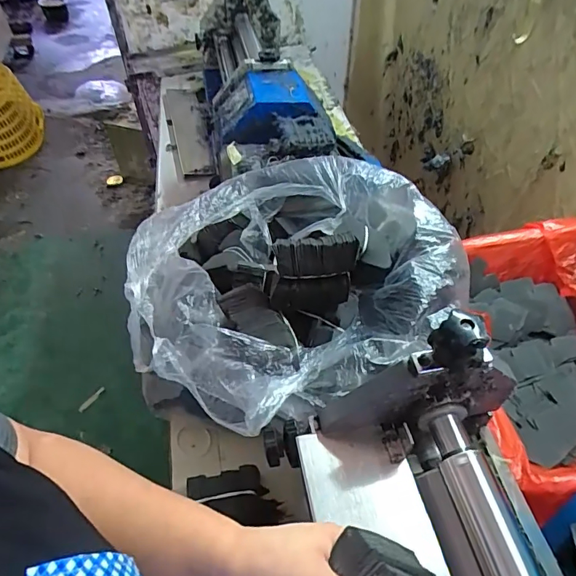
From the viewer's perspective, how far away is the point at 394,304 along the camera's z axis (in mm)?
529

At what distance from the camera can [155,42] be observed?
4.092 ft

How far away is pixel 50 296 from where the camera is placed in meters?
1.556

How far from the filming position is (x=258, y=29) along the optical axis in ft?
3.505

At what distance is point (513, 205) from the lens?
0.870 m

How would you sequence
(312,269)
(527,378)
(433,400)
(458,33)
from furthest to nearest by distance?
(458,33) → (527,378) → (312,269) → (433,400)

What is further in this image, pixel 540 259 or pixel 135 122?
pixel 135 122

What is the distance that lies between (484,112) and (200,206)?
0.627 meters

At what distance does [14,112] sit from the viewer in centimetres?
183.5

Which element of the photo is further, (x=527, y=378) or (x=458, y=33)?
(x=458, y=33)

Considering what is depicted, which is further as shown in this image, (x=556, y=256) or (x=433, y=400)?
(x=556, y=256)

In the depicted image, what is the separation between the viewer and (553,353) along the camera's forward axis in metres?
0.652

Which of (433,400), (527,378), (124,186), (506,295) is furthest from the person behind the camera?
(124,186)

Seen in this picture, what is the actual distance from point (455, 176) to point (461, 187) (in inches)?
1.82

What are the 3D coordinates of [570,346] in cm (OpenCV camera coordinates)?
(41.8, 8.7, 65.1)

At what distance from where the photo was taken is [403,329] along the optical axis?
502mm

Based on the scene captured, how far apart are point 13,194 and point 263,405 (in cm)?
183.1

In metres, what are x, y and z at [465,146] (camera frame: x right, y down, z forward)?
(0.392, -0.314, 0.974)

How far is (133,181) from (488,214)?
57.12 inches

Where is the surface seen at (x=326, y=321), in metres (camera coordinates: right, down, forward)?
(0.050, 0.043, 0.567)

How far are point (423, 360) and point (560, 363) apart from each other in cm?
36.9

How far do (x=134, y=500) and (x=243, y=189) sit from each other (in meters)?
0.454

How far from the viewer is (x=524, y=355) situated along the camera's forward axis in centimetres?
66.8
